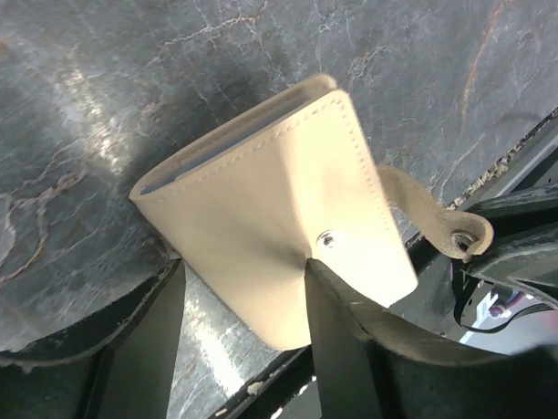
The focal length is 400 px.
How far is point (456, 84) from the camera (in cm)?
24.0
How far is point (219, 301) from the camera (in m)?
0.174
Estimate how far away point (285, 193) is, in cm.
12.5
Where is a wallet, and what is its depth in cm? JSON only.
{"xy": [263, 200], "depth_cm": 12.6}
